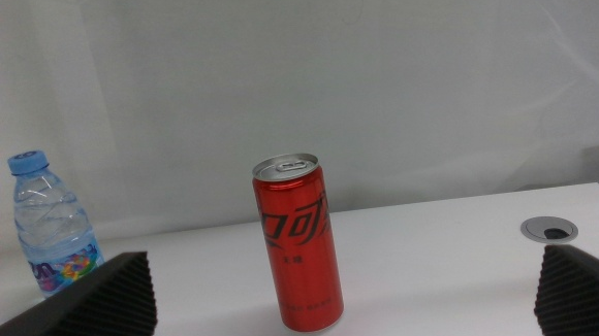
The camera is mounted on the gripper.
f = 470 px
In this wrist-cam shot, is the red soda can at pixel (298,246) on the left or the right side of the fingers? left
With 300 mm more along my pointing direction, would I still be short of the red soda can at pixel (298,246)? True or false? false
